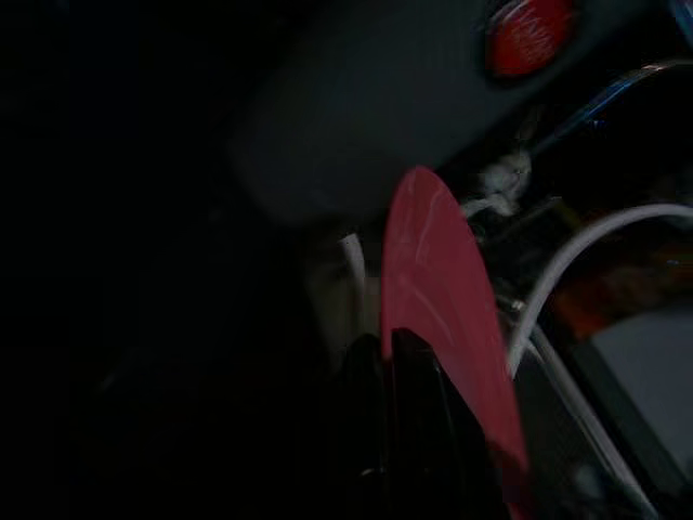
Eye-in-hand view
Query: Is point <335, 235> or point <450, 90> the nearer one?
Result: Point <450, 90> is nearer the lens.
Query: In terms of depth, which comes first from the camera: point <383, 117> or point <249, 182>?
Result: Point <383, 117> is nearer.
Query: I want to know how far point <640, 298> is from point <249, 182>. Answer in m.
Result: It's about 0.662 meters.
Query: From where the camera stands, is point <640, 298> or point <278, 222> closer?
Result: I'd say point <278, 222>.
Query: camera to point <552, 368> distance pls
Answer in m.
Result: Its depth is about 0.635 meters.
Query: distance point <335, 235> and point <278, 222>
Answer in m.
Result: The distance is about 0.044 meters.
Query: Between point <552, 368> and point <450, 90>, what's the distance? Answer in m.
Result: 0.541 meters or so.
